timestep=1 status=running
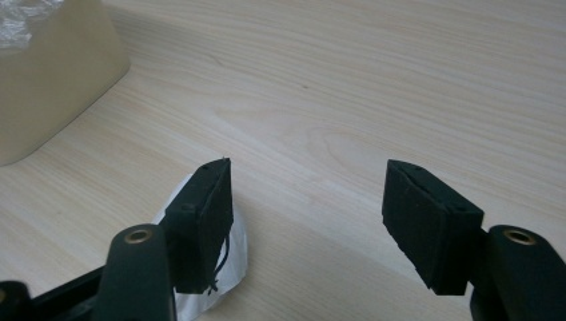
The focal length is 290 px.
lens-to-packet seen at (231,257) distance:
15 centimetres.
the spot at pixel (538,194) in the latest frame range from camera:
18 centimetres.
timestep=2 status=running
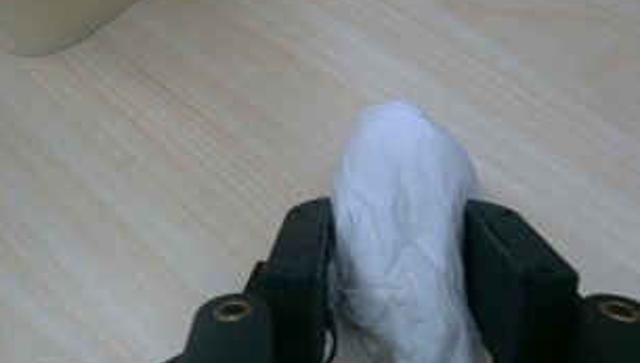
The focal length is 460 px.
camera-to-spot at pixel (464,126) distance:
14 centimetres.
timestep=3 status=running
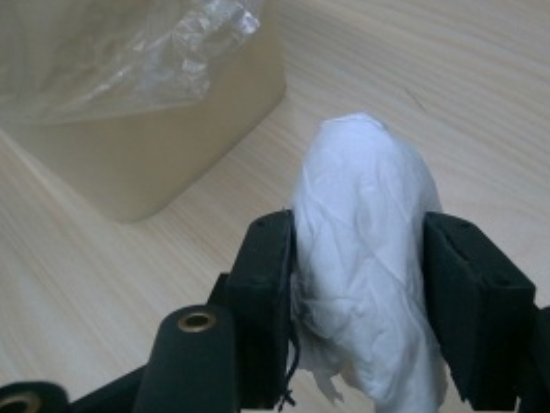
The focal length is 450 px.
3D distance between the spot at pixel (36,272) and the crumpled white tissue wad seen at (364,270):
22 centimetres.
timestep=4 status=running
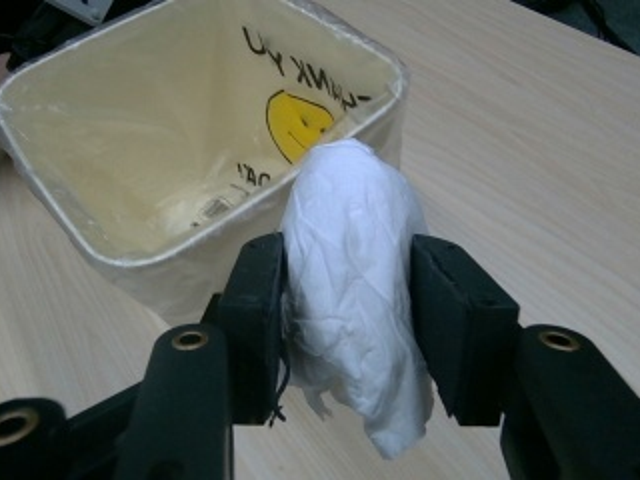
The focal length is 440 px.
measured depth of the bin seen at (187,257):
16 centimetres.
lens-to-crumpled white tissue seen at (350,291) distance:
9 centimetres.
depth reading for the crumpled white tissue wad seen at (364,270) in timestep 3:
9 centimetres.
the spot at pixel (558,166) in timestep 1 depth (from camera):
19 centimetres.
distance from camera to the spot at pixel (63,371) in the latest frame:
28 centimetres.
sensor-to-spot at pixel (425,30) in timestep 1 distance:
29 centimetres.
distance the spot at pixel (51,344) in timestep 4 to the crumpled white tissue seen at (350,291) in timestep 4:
28 centimetres.
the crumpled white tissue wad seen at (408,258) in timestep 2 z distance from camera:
9 centimetres.
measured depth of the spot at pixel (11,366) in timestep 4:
28 centimetres.
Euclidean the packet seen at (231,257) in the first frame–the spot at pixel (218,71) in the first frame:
17 centimetres.
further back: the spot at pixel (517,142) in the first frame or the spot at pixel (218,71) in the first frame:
The spot at pixel (218,71) in the first frame.
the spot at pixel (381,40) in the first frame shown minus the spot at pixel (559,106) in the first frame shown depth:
5 centimetres.
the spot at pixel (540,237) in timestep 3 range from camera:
21 centimetres.
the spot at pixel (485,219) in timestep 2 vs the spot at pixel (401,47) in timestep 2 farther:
The spot at pixel (401,47) in timestep 2.
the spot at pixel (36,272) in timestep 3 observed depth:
25 centimetres.
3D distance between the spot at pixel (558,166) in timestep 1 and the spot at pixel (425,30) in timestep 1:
17 centimetres.
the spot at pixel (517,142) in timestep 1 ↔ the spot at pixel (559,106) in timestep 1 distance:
6 centimetres.
